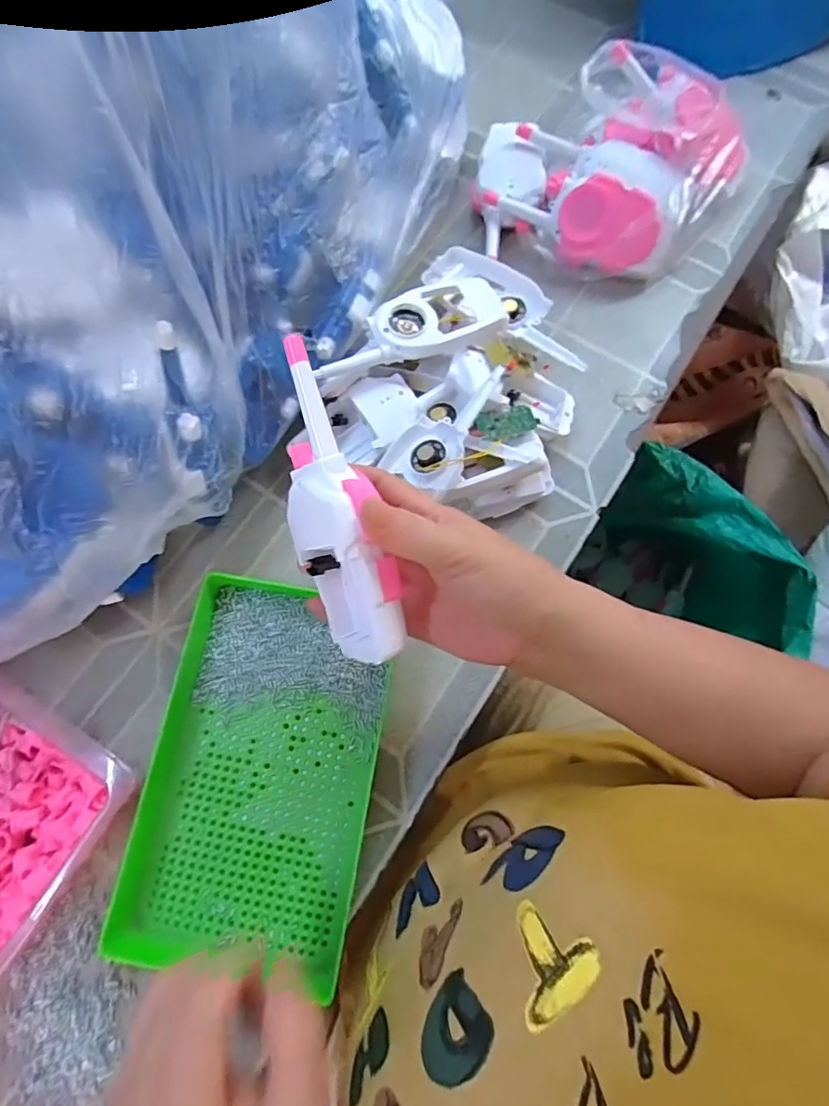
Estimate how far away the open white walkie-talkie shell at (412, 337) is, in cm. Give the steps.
Opposite edges: (314, 372), (507, 328)
Real span ≈ 15.6 cm
Span in the image = √((507 - 314)² + (372 - 328)²) = 198 px
Focal length ≈ 520 px
Distance = focal length × real span / span in the image = 520 × 15.6 / 198 = 41.0 cm
